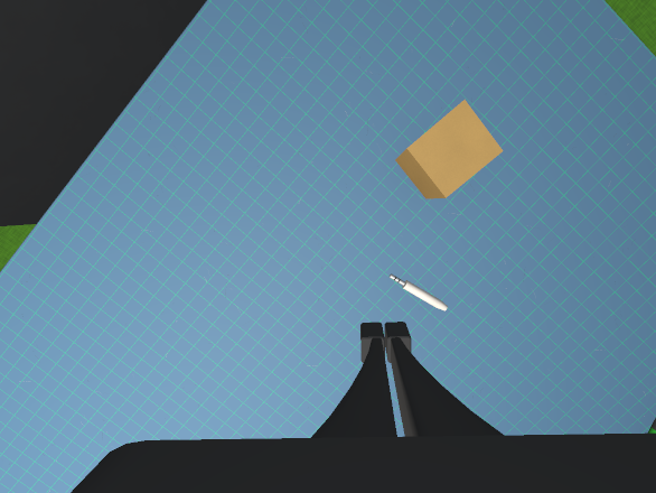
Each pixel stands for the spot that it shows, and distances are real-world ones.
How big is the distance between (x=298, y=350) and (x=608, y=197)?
0.913ft

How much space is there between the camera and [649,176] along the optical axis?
7.96 inches

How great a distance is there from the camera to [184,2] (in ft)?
1.861

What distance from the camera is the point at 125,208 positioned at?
245mm

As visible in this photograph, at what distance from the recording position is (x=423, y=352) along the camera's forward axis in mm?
240

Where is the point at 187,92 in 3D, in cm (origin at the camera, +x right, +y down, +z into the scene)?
(-10.3, -11.5, 22.7)

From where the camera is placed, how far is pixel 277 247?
0.781ft

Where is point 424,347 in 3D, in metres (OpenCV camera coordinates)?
(0.083, 0.086, 0.239)

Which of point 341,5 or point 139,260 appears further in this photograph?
point 139,260

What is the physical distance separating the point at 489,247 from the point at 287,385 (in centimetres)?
20.5

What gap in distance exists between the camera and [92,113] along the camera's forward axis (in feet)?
1.969

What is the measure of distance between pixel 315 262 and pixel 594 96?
24.9 cm

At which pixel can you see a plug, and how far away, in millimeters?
[420, 292], 225 millimeters

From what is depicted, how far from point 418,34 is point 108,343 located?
1.142 ft

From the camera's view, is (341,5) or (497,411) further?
(497,411)

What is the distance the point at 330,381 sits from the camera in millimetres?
251

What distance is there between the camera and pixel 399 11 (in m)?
0.204

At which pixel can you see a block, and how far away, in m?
(449, 152), 0.168 m
